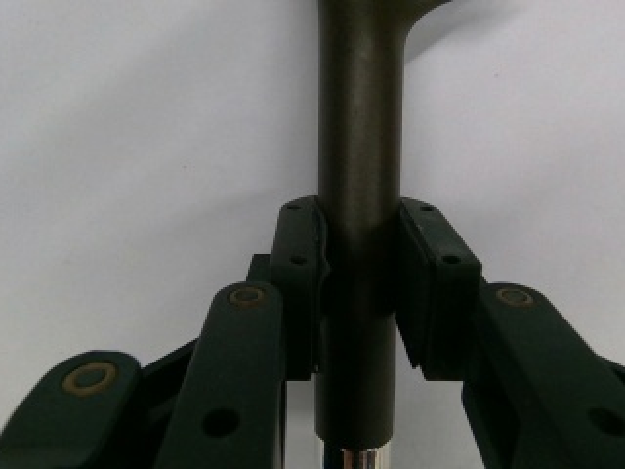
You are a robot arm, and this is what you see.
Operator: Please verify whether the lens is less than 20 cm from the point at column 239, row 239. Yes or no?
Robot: yes
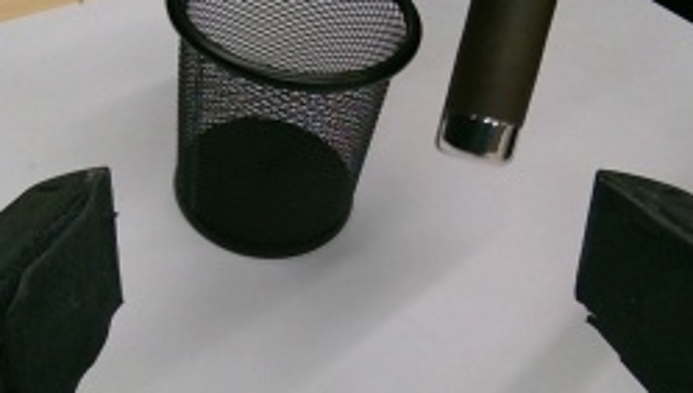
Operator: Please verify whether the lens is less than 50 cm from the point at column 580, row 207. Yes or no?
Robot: yes
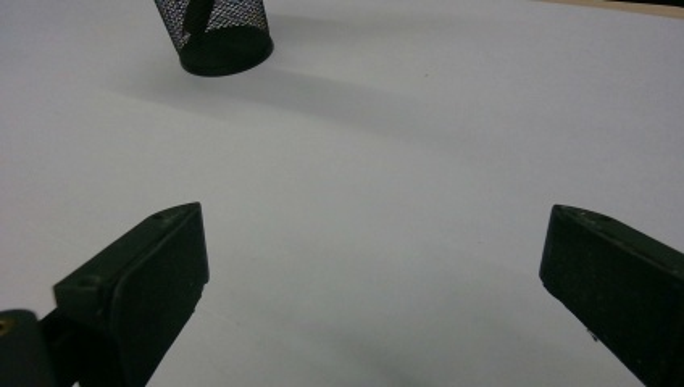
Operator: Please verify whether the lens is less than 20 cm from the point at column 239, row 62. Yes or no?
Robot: no
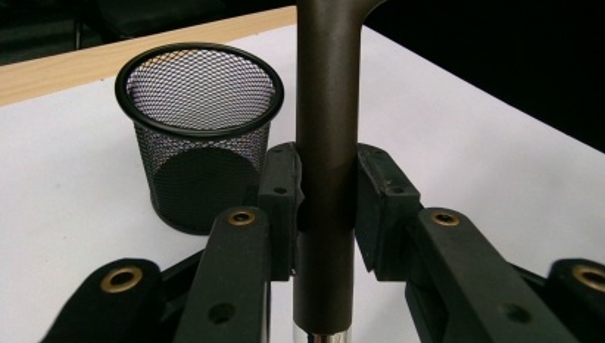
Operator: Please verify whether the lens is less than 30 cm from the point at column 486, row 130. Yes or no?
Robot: no
